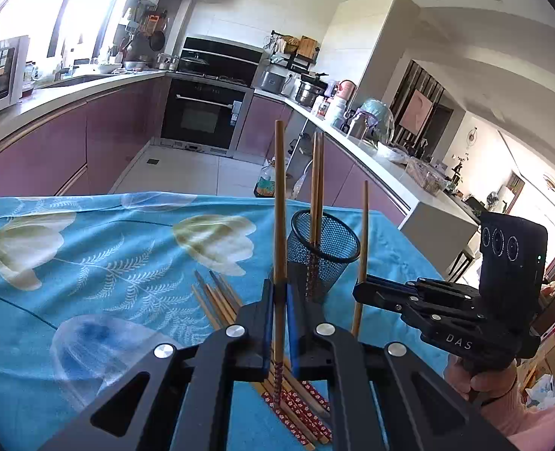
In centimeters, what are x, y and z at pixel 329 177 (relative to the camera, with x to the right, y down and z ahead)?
(28.0, -26.0, 121.5)

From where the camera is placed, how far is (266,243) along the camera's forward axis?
36.3cm

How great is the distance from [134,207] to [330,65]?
2447mm

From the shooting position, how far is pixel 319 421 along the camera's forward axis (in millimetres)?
164

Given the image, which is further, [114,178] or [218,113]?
[218,113]

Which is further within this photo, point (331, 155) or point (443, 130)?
point (443, 130)

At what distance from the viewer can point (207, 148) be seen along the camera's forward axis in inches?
89.55

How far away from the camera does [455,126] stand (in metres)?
3.35

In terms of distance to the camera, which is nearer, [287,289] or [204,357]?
[204,357]

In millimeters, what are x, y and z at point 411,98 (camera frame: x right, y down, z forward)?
(2128, -2017, 2838)

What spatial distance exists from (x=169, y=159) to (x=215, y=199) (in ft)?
6.25

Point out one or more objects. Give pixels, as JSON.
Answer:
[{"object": "chopstick", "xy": [280, 208]}]

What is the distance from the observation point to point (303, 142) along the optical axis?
169.3 centimetres

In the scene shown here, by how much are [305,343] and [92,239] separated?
298 millimetres

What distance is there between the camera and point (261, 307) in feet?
0.32

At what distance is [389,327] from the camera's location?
29.5cm

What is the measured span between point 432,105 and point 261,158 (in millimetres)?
3198

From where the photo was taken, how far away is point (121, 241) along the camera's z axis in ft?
0.83
